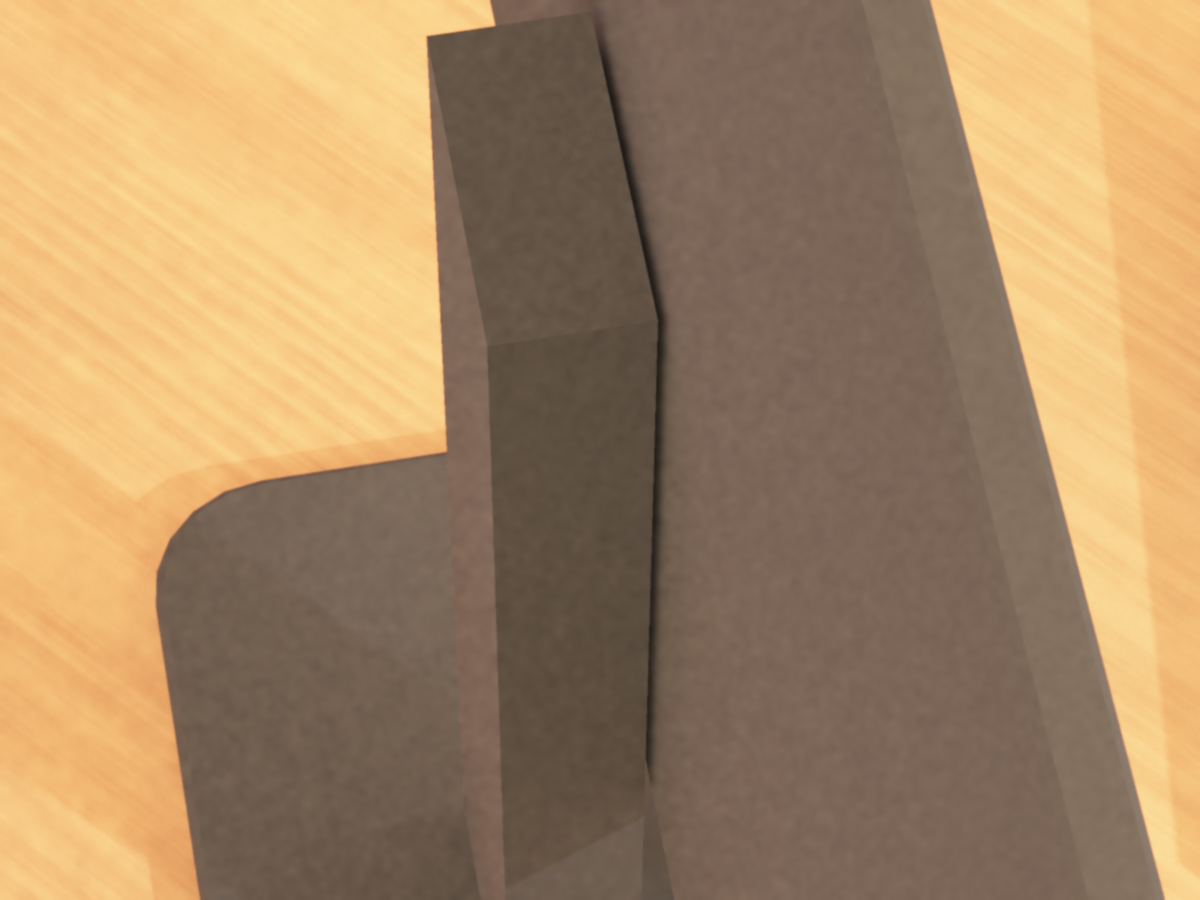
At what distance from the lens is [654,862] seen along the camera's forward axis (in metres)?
0.94

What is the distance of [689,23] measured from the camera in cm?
60.7

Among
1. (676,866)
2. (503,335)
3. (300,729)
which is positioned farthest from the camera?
(300,729)

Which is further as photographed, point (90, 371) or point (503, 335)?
point (90, 371)

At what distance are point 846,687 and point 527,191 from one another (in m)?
0.16

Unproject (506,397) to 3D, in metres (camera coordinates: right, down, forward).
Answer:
(-0.014, -0.008, 0.696)

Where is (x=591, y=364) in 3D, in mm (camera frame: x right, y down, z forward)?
(-1, -12, 692)

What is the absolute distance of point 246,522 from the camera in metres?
0.98

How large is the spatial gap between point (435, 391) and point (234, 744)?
9.7cm

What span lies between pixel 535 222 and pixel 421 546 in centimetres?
28.7

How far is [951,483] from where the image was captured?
460 mm

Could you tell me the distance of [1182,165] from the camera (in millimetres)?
1032

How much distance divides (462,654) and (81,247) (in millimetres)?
195

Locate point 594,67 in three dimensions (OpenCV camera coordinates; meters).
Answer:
(-0.001, -0.057, 0.706)

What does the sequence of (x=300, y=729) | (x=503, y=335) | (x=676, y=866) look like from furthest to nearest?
(x=300, y=729), (x=676, y=866), (x=503, y=335)

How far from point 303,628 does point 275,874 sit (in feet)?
0.18

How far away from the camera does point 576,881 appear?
2.786ft

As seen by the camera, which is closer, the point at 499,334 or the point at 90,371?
the point at 499,334

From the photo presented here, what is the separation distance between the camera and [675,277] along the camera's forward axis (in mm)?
667

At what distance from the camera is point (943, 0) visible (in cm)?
105.3

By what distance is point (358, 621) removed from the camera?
0.96 m
